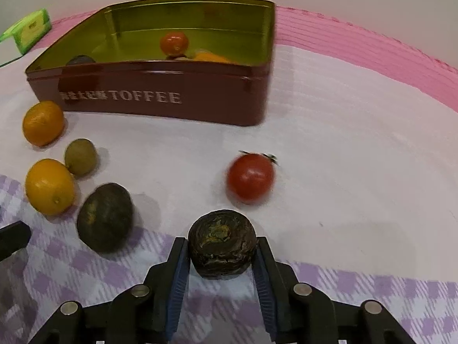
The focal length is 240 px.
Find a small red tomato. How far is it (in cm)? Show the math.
Pixel: (251, 174)
Edges: (250, 153), (250, 203)
Size in pixels = 203 − 153 = 50 px
Actual size ≈ 2.6 cm
Distance from the camera = focal length × actual size ÷ size in pixels = 240 × 2.6 ÷ 50 = 12.5 cm
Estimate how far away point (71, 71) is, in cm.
14.7
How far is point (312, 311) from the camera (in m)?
0.064
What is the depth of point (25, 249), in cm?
12.0
